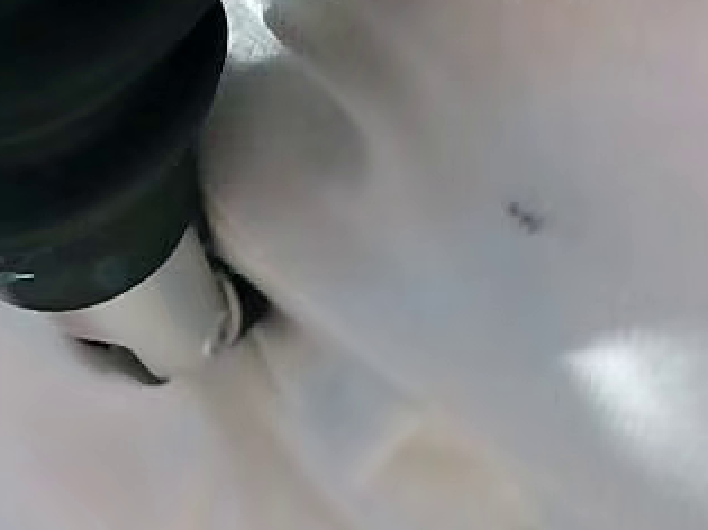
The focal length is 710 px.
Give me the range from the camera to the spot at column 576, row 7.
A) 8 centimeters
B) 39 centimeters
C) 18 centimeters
A
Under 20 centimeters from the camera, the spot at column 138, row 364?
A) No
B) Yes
B
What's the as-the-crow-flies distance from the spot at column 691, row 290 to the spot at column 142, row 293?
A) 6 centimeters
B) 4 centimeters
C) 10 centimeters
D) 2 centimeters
A
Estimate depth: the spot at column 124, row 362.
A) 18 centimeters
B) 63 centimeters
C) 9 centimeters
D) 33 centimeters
C
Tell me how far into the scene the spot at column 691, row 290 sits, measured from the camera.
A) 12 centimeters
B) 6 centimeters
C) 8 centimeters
C
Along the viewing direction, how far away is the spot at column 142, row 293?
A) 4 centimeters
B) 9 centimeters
B
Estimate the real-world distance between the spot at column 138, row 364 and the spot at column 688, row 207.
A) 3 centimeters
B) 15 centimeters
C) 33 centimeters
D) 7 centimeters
D
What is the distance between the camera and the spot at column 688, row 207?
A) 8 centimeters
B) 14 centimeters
A
